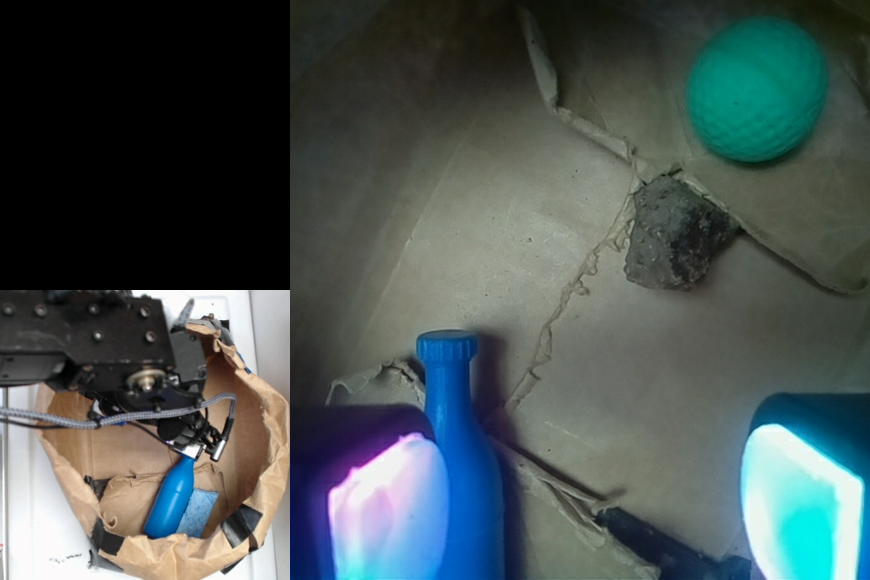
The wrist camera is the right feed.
Farther one, the smooth green ball @ (757, 89) or the crumpled brown paper bag @ (452, 233)?
=> the crumpled brown paper bag
How wide should I open the fingers to get around the smooth green ball @ (757, 89), in inches?
=> about 1.5 inches
